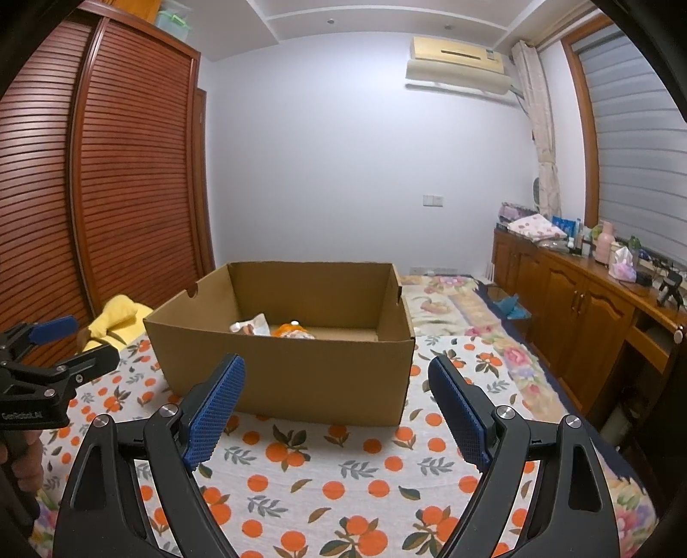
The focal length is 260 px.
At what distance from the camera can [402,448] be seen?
235 mm

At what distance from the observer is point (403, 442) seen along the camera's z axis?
243mm

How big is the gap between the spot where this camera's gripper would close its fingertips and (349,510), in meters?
0.17

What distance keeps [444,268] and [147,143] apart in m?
2.27

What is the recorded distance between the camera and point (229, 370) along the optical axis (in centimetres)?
9.7

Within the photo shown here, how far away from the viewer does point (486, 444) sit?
2.38 inches

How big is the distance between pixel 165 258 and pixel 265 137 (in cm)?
144.4

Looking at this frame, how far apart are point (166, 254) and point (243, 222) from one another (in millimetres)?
1261

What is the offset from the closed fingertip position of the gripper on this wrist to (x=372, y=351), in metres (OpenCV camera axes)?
(0.030, 0.022, 0.095)

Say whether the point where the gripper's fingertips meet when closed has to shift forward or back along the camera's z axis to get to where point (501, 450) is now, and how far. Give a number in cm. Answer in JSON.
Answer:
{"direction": "back", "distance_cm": 7.6}

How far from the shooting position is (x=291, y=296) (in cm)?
47.2

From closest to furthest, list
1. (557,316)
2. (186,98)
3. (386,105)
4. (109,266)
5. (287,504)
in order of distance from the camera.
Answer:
(287,504) → (109,266) → (186,98) → (557,316) → (386,105)

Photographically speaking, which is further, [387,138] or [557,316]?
[387,138]

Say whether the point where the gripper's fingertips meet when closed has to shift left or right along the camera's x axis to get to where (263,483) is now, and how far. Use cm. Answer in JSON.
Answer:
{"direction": "left", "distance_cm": 7.1}

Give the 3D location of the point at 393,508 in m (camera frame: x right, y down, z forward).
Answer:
(0.051, 0.200, 0.168)

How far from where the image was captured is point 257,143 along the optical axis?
193.8 cm

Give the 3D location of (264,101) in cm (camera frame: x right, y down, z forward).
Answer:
(-61.3, -155.4, 179.7)

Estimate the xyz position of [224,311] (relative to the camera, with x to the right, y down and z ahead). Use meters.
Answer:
(-0.200, 0.048, 0.440)

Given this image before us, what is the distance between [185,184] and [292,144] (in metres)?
1.11

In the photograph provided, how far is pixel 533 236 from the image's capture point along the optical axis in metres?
1.35

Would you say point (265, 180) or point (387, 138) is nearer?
point (387, 138)

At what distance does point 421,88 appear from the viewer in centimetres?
163.3

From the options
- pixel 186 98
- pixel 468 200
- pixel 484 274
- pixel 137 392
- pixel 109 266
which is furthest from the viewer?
pixel 484 274

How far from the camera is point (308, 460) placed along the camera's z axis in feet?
0.74

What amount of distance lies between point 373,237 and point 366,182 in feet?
1.50

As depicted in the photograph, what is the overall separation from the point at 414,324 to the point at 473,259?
4.778 ft

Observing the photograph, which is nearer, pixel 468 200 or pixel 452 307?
pixel 452 307
